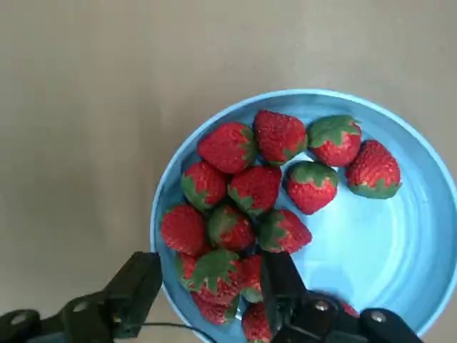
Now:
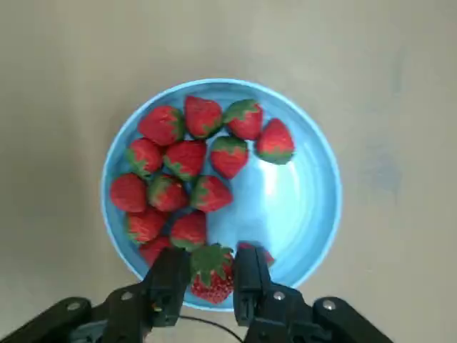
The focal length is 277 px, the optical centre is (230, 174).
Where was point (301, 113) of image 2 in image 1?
[416, 135]
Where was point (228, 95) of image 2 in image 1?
[312, 109]
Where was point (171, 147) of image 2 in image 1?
[238, 175]
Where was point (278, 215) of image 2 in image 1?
[366, 260]
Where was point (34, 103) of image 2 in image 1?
[75, 118]
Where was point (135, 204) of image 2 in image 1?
[191, 243]
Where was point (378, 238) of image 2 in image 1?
out of view
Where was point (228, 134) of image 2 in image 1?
[311, 159]
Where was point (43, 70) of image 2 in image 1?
[86, 79]
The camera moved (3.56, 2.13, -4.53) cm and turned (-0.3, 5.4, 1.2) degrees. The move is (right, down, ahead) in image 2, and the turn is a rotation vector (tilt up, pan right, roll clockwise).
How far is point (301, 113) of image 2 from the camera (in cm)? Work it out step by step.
Match in image 1: (416, 135)
Lens distortion: small
Without the rotation = (416, 135) rotated by (0.3, -5.4, -1.2) degrees = (380, 132)
Parallax in x = 380 - 301 = 79 px
Pixels from centre = 380 - 230 = 150 px
Depth = (focal length * move right - pixels from centre * move ahead) / parallax = (277 * 3.56 - 150 * (-4.53)) / 79 = (986.12 - (-679.5)) / 79 = 1665.62 / 79 = 21.1 cm
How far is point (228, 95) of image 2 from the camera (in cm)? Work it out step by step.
Match in image 1: (312, 109)
Lens distortion: small
Without the rotation = (312, 109) rotated by (0.3, -5.4, -1.2) degrees = (283, 108)
Parallax in x = 283 - 228 = 55 px
Pixels from centre = 283 - 230 = 53 px
Depth = (focal length * move right - pixels from centre * move ahead) / parallax = (277 * 3.56 - 53 * (-4.53)) / 55 = (986.12 - (-240.09)) / 55 = 1226.21 / 55 = 22.3 cm
